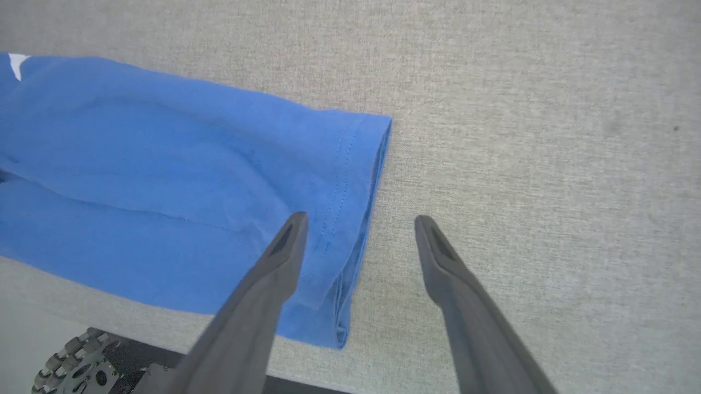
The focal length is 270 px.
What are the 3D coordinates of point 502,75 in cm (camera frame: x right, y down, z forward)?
(7.6, -6.0, 13.3)

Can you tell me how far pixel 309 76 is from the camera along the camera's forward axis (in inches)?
5.82

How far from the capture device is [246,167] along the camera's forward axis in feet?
0.462

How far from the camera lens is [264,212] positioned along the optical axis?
13.9 cm

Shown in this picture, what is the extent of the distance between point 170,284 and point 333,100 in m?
0.140

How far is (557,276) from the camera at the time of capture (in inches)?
5.06

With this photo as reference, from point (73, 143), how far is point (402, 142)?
7.71 inches

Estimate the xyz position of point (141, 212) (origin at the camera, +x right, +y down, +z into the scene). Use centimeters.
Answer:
(-12.3, 0.9, 15.6)

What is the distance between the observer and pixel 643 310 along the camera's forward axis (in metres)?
0.123

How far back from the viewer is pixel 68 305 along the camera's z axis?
7.17 inches

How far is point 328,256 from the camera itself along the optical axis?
0.135 meters

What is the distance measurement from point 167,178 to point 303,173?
0.080 metres

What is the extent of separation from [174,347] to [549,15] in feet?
0.946

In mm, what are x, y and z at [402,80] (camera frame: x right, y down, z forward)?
(27, -60, 140)

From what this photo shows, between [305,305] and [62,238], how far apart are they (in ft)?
0.533

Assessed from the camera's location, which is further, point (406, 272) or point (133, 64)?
point (133, 64)

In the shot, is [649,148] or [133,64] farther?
[133,64]

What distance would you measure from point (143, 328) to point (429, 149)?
21.1 cm

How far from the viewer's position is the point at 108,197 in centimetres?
15.4

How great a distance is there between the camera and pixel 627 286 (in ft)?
0.407
